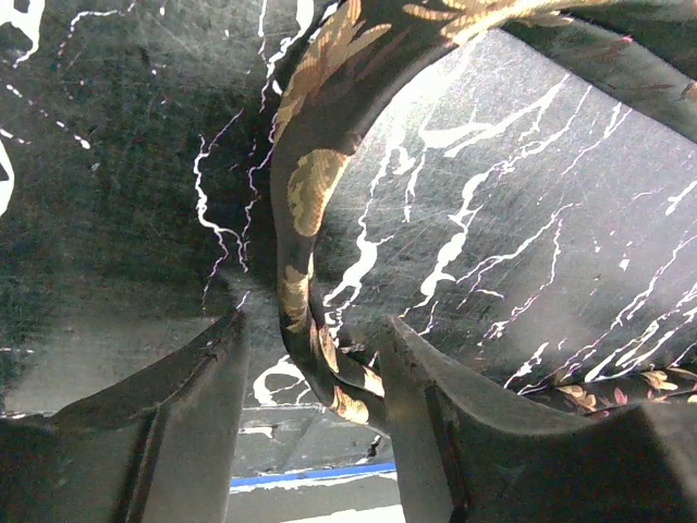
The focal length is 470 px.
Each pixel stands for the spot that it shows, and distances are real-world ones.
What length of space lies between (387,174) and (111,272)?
3.25 inches

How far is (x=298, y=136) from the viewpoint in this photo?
0.313 feet

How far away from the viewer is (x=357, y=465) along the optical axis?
27.1 centimetres

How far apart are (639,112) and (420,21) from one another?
10.9 cm

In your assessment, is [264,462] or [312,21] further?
[264,462]

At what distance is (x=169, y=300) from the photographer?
140 millimetres

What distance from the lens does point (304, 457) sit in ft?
0.80

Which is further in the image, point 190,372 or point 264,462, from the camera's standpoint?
point 264,462

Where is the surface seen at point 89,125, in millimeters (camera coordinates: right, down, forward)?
(-57, -30, 100)

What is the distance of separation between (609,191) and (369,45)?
128 millimetres

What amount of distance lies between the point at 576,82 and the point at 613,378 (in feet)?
0.75

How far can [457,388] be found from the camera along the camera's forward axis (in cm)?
8.6

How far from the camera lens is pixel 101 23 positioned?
3.49 inches

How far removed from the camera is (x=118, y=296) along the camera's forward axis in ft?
0.44

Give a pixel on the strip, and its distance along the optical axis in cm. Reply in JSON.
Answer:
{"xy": [313, 196], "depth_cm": 9.1}

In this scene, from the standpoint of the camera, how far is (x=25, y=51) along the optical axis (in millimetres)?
87

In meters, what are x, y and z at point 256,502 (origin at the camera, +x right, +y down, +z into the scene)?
(-0.051, 0.133, 0.254)

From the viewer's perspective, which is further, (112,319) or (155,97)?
(112,319)
